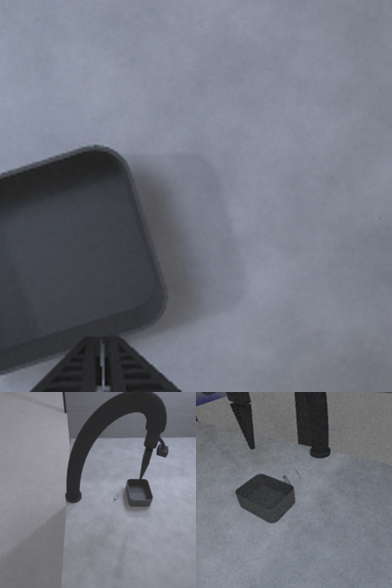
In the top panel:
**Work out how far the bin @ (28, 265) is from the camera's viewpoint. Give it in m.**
0.302 m

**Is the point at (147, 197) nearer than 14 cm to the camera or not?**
no

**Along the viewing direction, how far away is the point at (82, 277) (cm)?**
31.1 cm

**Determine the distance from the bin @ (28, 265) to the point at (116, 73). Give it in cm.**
15.4 cm

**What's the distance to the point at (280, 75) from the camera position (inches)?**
13.8 in

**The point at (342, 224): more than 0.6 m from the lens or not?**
no

